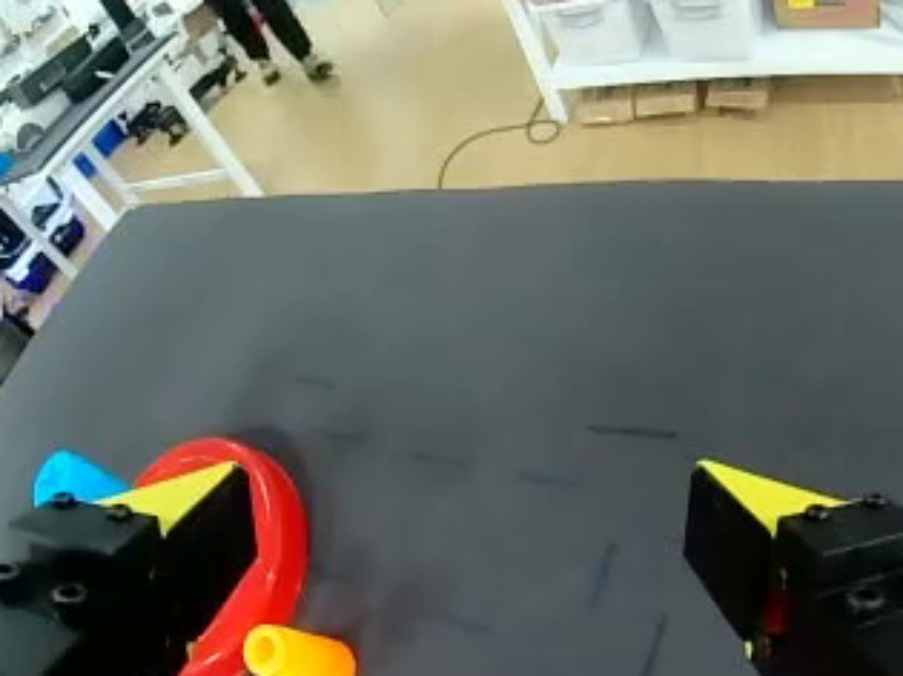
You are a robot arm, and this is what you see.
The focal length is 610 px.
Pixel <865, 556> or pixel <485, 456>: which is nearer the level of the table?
pixel <485, 456>
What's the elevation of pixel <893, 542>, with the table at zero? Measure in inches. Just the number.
7.2
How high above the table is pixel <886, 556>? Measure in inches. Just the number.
7.2
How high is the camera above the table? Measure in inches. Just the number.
10.6
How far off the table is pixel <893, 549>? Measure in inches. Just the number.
7.2
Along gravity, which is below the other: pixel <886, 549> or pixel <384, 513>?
pixel <384, 513>
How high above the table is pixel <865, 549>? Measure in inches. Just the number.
7.3
